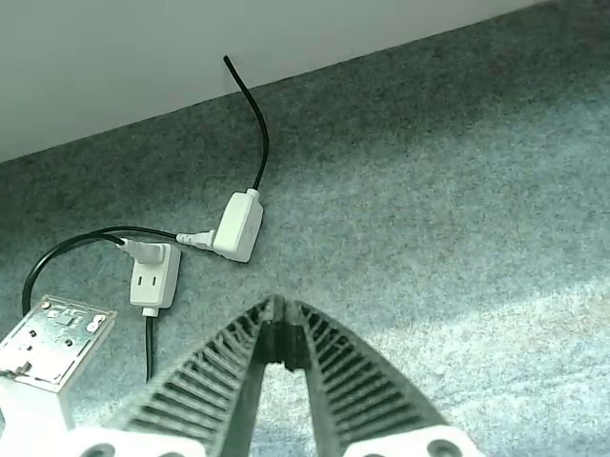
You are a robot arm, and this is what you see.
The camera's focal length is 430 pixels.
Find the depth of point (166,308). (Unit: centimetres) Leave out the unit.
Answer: 33.9
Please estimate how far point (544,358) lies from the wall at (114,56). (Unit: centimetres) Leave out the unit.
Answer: 39.0
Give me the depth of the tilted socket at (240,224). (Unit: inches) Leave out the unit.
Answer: 13.0
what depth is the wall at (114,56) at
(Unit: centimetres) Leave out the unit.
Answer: 34.8
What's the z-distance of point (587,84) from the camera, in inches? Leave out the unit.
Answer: 13.9
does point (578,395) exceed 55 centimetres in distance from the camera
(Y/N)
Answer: N
